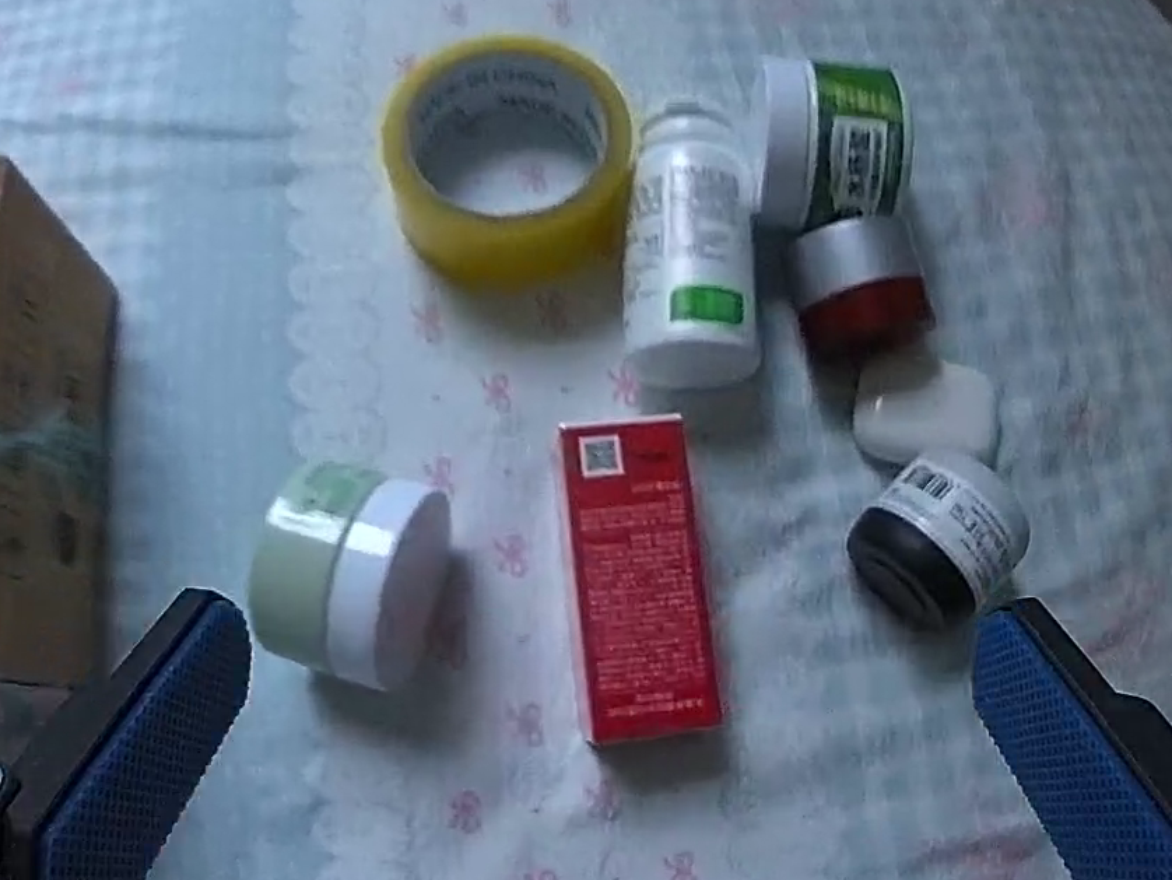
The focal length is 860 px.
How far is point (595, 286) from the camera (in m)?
0.328
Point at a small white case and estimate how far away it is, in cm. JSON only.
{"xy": [923, 412], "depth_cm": 30.3}
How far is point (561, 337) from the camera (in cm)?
32.0
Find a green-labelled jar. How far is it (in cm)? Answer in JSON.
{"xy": [837, 143], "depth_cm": 28.9}
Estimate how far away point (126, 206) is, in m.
0.321
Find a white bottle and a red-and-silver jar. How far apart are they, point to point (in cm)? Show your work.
White bottle: pixel (690, 248), depth ~ 28.8 cm
Red-and-silver jar: pixel (859, 283), depth ~ 29.0 cm
Gap across the image ~ 6.0 cm
Depth gap = 29.0 - 28.8 = 0.2 cm
Straight-line distance = sqrt(gap across the image**2 + depth gap**2) = sqrt(6.0**2 + 0.2**2) = 6.0 cm
